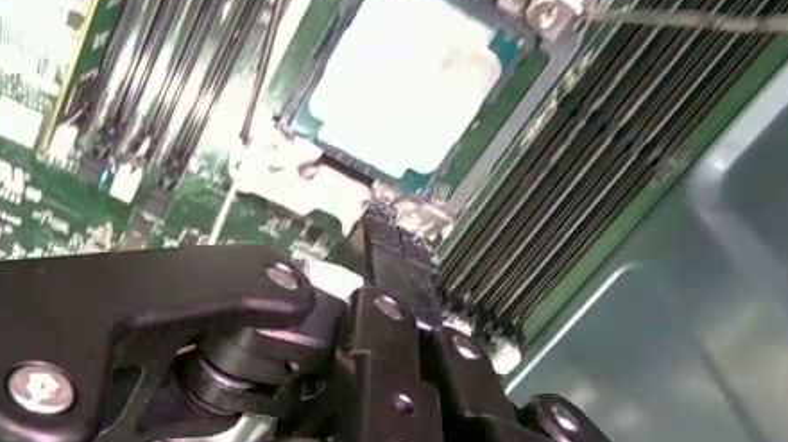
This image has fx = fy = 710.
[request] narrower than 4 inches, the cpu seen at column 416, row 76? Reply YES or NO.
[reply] YES
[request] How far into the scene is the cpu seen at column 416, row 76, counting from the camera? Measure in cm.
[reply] 19.5
